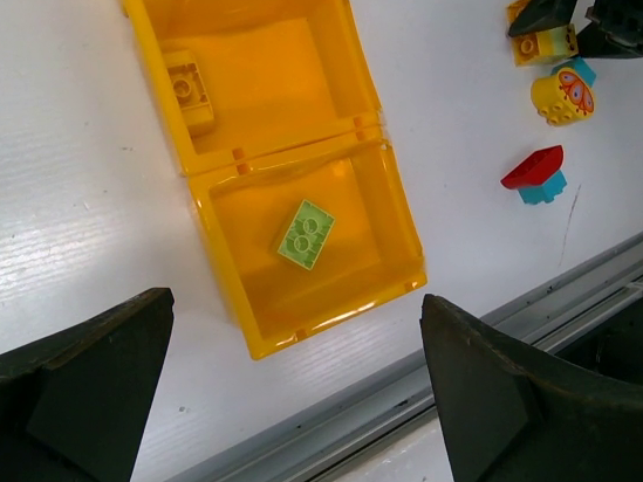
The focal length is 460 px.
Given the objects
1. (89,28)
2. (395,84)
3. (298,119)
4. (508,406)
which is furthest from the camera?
(395,84)

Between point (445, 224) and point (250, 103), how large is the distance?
215 mm

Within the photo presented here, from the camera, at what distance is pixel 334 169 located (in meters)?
0.394

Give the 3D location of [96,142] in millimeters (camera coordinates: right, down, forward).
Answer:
(-158, -69, 319)

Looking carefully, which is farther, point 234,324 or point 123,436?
point 234,324

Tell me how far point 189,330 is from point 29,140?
169mm

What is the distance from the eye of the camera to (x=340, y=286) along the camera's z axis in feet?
1.248

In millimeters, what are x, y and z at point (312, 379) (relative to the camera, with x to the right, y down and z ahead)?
(-8, 116, 382)

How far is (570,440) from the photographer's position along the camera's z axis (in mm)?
63

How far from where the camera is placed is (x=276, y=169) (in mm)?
296

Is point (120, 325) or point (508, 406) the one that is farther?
point (120, 325)

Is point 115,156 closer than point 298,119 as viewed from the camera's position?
Yes

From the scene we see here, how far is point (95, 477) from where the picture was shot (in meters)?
0.098

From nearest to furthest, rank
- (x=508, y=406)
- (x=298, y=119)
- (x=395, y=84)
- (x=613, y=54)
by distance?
(x=508, y=406), (x=298, y=119), (x=395, y=84), (x=613, y=54)

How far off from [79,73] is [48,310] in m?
0.165

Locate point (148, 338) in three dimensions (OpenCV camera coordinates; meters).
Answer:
(-0.049, 0.028, 0.128)

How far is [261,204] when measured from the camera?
0.366m

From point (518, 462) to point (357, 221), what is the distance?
1.078 ft

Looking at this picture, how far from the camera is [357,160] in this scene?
1.283 ft

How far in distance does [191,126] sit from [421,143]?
0.709 ft

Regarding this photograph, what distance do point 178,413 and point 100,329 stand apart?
0.262 m

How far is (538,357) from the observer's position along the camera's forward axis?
9.1cm

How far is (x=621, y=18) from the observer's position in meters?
0.417
